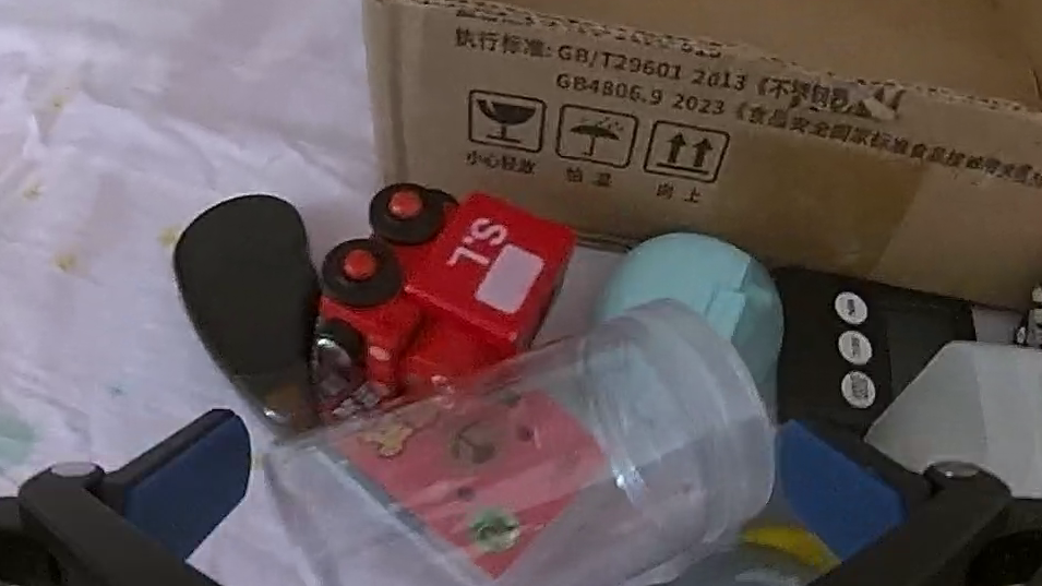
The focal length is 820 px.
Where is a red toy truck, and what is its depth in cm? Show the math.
Location: (450, 287)
Edge pixels: (322, 293), (540, 325)
Apparent size = √((540 − 322)² + (325 − 293)²) = 220 px
True size ≈ 5.0 cm
Distance from the camera = focal length × true size / apparent size = 820 × 5.0 / 220 = 18.6 cm
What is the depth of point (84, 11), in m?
0.29
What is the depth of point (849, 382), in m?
0.21
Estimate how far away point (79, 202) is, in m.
0.23
